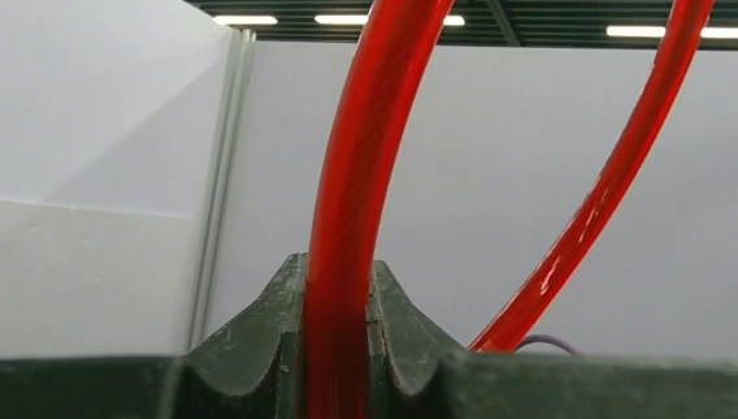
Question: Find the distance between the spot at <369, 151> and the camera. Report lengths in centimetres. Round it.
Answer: 10 cm.

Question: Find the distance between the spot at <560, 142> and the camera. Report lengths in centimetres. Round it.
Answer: 84 cm.

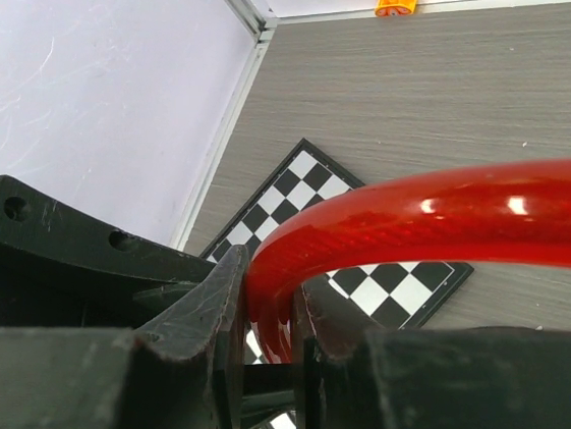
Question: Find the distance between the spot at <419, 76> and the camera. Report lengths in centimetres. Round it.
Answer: 64 cm.

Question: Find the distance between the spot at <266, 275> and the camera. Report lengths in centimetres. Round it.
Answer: 11 cm.

